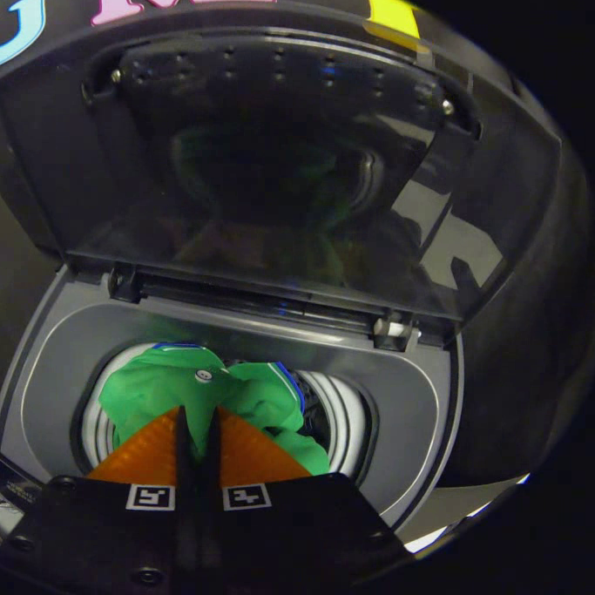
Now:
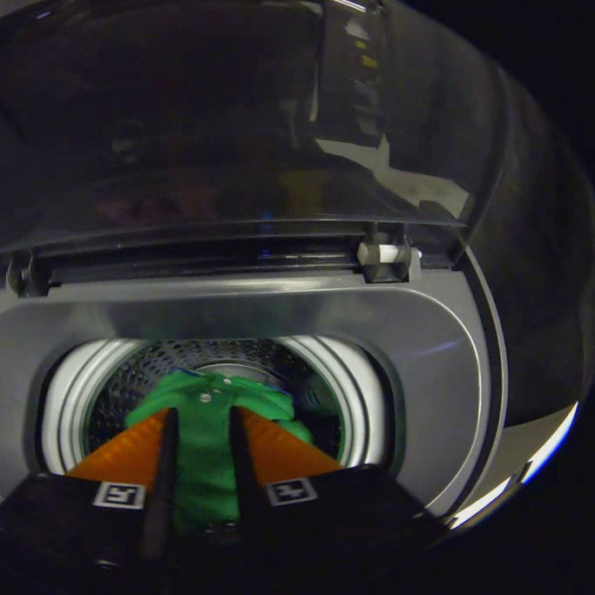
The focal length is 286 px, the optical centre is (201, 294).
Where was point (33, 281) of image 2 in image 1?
[129, 290]
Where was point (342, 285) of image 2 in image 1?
[356, 345]
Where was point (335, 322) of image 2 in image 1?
[344, 368]
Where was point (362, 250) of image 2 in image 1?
[378, 324]
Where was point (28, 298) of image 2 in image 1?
[119, 301]
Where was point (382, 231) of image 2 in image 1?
[398, 312]
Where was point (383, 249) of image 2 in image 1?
[393, 326]
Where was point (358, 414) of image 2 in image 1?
[342, 438]
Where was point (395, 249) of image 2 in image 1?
[402, 328]
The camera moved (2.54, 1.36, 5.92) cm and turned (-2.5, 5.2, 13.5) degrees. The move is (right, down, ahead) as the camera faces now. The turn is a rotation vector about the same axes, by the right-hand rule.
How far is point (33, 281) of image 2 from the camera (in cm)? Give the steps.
Match in image 1: (129, 290)
Lens distortion: too large to triangulate
Depth by eye ~ 15.9 cm
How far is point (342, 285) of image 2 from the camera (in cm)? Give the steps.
Match in image 1: (356, 345)
Lens distortion: too large to triangulate
Depth by eye ~ 13.9 cm
